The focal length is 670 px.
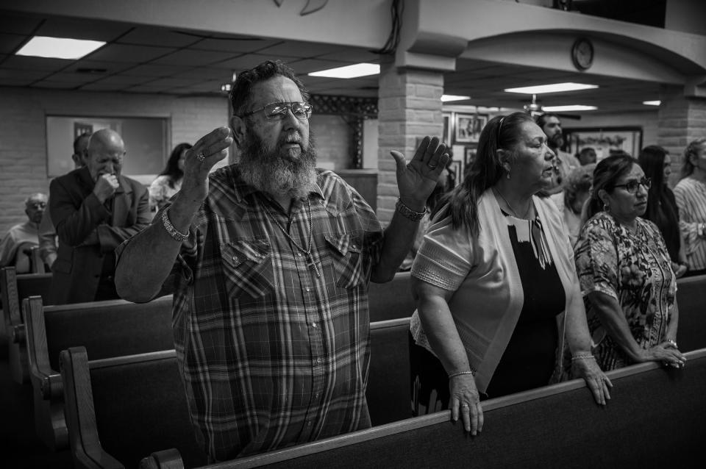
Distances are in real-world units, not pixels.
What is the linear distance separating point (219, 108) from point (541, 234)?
30.9 feet

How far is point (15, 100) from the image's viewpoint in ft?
31.0

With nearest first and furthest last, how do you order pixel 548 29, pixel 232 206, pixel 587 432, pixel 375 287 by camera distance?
pixel 232 206
pixel 587 432
pixel 375 287
pixel 548 29

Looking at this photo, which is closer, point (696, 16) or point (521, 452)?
point (521, 452)

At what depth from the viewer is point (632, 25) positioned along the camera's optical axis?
297 inches

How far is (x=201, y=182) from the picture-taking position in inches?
56.1

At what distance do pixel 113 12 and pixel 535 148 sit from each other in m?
3.58

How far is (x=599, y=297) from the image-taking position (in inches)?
97.7

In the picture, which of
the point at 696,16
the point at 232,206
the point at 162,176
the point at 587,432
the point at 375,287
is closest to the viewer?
the point at 232,206

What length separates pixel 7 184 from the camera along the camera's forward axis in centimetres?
944

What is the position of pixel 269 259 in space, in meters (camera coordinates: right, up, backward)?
(-0.20, -0.06, -1.65)

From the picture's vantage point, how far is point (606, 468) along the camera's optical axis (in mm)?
2125

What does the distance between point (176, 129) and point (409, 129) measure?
19.3 ft

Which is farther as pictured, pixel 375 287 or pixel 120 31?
pixel 120 31

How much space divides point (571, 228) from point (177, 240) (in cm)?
370

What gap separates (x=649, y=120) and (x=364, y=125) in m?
6.58

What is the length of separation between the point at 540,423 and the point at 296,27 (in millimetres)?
4234

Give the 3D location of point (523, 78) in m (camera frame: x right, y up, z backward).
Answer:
(2.18, 2.00, -8.63)

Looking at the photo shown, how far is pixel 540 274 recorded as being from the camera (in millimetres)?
2096

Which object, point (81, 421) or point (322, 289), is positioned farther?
point (81, 421)

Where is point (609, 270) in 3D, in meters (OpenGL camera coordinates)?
(0.95, -0.14, -2.51)

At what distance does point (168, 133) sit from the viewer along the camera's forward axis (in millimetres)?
10750

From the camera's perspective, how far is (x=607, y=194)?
2.71 metres
